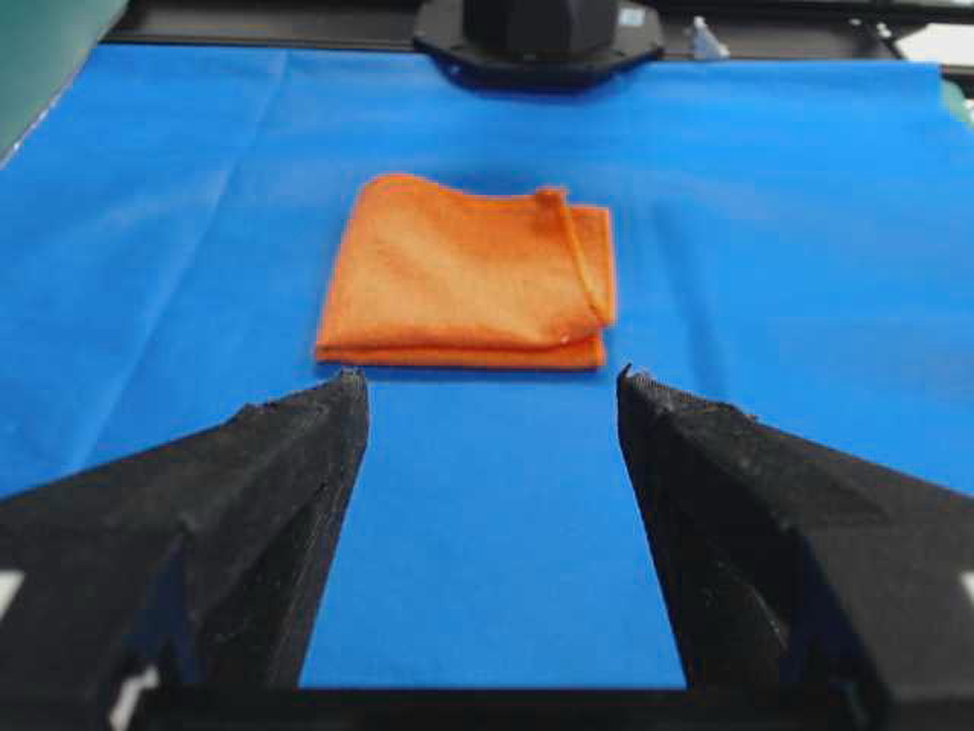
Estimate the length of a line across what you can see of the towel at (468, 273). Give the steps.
True size ≈ 15.0 cm
Endpoints: (335, 267), (615, 280)
Size in pixels = √((615 − 335)² + (280 − 267)²) = 280 px
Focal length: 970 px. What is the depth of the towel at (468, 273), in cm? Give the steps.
Distance = focal length × true size / size in pixels = 970 × 15.0 / 280 = 52.0 cm
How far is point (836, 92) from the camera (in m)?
0.763
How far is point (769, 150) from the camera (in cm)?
68.1
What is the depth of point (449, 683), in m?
0.346
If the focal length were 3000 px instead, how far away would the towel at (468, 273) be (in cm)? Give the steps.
Distance = focal length × true size / size in pixels = 3000 × 15.0 / 280 = 160.7 cm
